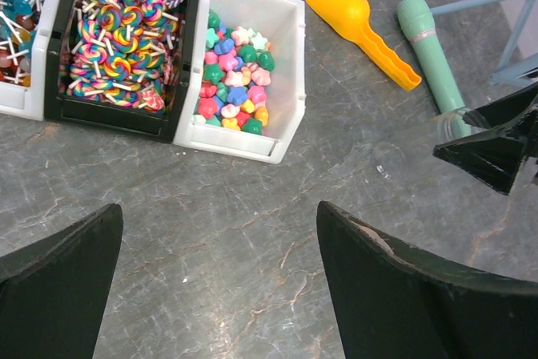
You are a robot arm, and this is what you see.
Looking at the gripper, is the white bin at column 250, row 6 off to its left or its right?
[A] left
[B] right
B

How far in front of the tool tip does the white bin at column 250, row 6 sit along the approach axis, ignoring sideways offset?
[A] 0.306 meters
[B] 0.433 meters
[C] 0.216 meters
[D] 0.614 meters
A

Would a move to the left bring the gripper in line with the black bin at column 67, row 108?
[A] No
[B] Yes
B

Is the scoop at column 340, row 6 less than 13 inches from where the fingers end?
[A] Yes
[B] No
B

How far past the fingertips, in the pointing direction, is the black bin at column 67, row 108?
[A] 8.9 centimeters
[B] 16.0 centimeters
B

